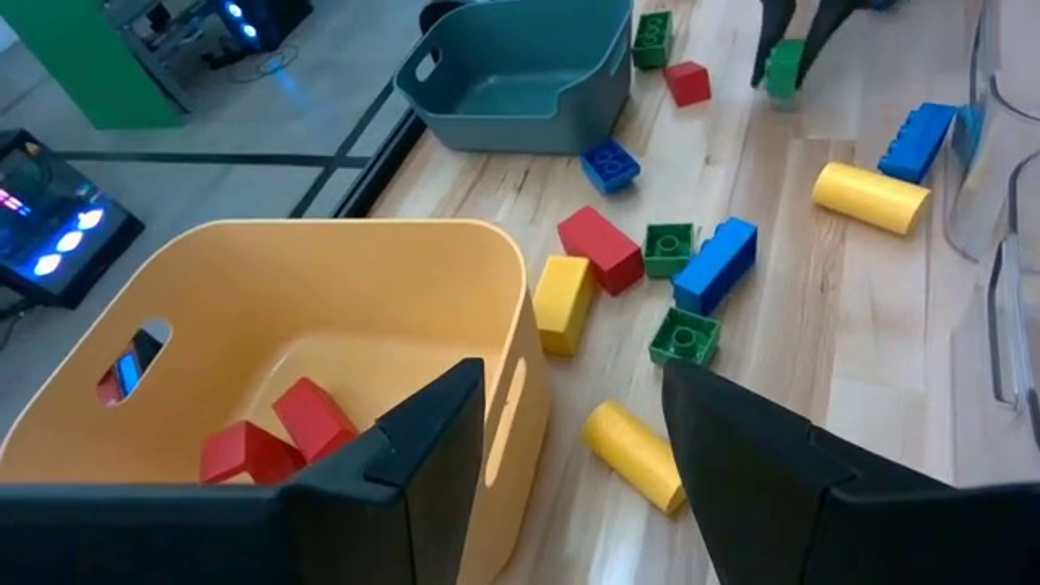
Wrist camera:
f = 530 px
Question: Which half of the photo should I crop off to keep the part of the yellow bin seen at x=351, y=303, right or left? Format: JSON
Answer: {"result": "right"}

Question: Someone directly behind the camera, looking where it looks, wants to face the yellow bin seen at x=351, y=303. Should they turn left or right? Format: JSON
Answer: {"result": "left"}

